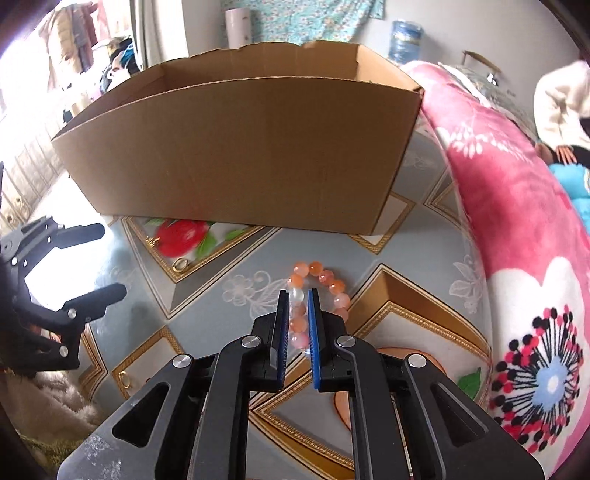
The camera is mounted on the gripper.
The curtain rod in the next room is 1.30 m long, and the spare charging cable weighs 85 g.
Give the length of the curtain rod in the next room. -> 1.30 m
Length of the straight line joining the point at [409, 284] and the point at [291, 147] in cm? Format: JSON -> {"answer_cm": 11.3}
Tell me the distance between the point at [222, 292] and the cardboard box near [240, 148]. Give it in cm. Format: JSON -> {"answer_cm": 9.1}
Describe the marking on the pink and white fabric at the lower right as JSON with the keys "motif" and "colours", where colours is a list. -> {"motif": "large flower", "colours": ["black", "red", "blue", "white"]}
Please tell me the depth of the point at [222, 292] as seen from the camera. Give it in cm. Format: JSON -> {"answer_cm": 14.1}
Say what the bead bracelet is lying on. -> The bead bracelet is lying on a table covered with a patterned tablecloth.
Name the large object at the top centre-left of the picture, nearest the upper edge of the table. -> It is a brown cardboard box.
